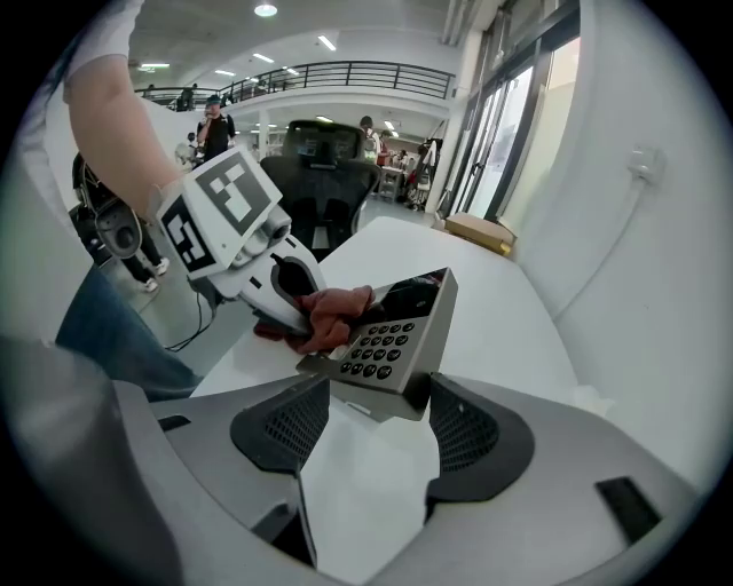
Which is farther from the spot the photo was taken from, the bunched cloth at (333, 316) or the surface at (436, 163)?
The surface at (436, 163)
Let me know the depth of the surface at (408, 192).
About 3.53 metres
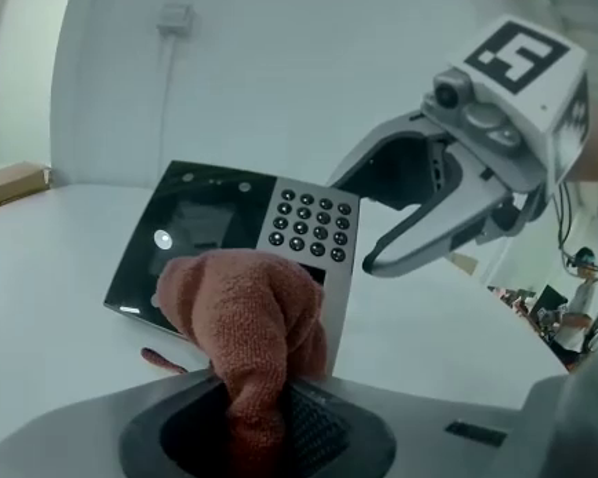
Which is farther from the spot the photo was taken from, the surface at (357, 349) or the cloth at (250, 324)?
The surface at (357, 349)
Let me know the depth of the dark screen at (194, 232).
About 0.13 metres
